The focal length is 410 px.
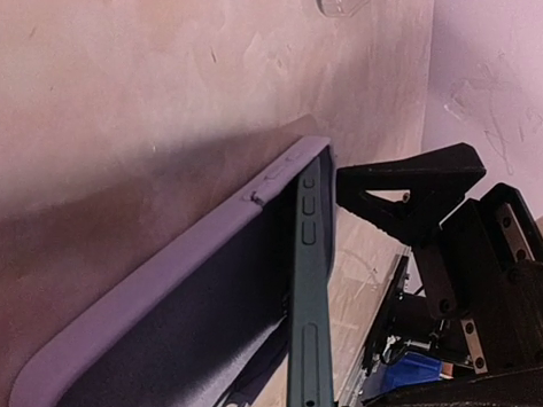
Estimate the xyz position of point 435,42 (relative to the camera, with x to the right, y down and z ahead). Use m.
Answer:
(0.240, -0.243, 0.539)

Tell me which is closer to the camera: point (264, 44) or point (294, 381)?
point (294, 381)

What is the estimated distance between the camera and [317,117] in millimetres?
174

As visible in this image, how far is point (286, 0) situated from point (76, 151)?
0.303 ft

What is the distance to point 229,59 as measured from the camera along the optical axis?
0.106 metres

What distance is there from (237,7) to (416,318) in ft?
1.556

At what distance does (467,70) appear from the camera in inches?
21.00

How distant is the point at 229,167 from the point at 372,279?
0.302m

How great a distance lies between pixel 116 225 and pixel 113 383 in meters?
0.035

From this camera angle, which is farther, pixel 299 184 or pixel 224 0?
pixel 299 184

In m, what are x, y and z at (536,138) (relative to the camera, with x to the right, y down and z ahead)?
(0.401, -0.105, 0.521)

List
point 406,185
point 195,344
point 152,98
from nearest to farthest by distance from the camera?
point 152,98, point 195,344, point 406,185

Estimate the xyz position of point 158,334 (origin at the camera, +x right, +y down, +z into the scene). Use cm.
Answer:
(-2.7, 3.1, 9.0)

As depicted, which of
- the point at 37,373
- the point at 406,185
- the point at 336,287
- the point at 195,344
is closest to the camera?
the point at 37,373

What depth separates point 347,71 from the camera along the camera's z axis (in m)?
0.197

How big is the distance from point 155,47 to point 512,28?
58.2 cm

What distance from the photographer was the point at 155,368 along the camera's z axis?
91 mm

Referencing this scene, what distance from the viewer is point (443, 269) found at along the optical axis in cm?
19.7

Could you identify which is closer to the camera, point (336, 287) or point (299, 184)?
point (299, 184)

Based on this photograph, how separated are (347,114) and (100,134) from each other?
0.524 feet

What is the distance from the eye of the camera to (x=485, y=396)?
11.3cm

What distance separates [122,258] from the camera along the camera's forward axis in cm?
8.6

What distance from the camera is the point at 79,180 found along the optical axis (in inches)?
2.83
